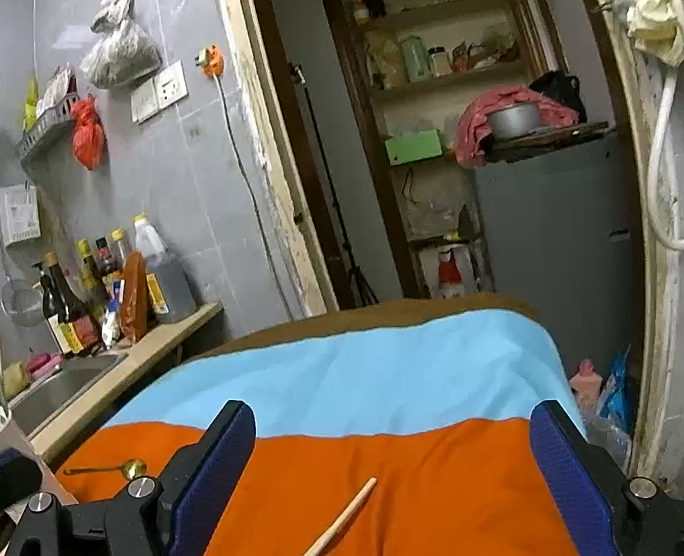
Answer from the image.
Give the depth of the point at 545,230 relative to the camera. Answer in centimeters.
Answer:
95.3 cm
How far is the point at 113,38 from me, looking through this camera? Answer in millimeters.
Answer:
656 mm
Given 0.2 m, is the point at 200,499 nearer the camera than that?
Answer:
Yes
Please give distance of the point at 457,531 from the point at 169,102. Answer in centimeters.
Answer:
89.8 cm
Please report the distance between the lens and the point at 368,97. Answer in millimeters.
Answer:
1813 mm
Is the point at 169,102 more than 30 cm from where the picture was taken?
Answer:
Yes
